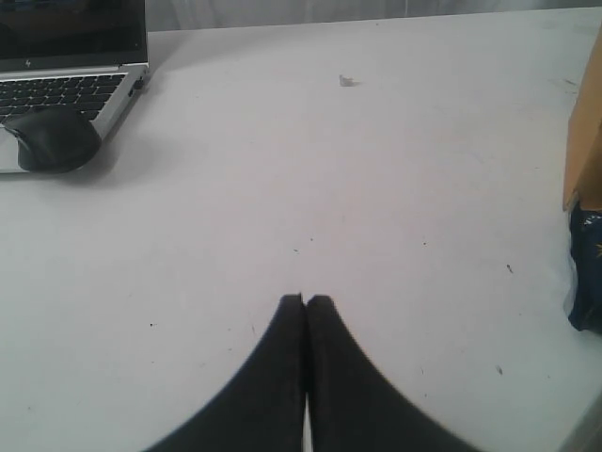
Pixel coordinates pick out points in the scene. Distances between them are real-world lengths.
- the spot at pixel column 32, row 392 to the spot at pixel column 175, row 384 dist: 0.078 m
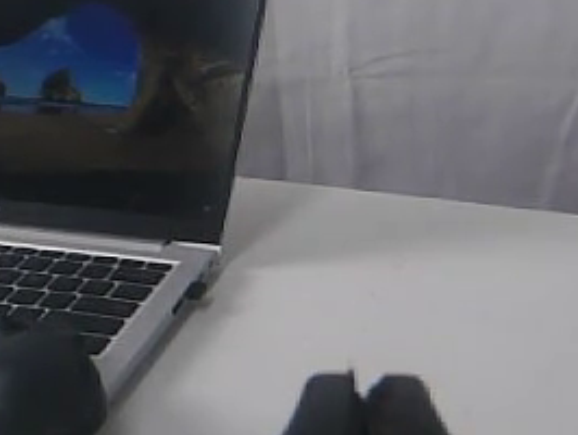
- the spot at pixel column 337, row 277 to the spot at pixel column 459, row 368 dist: 0.122 m
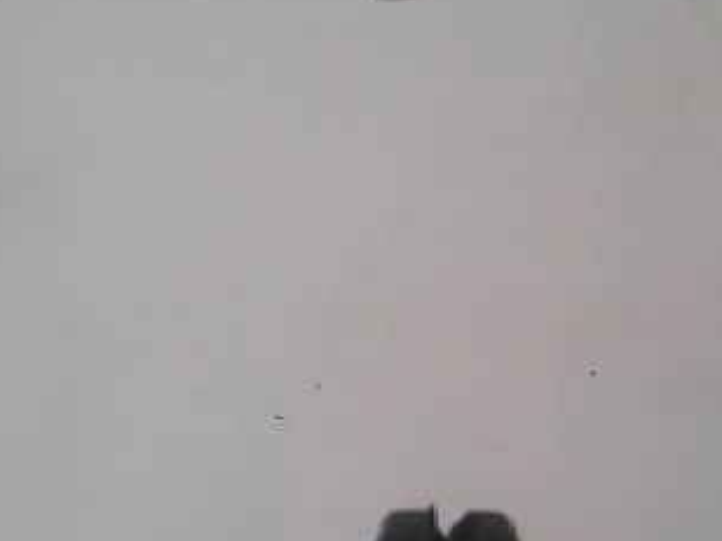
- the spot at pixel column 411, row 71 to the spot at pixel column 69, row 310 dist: 0.177 m
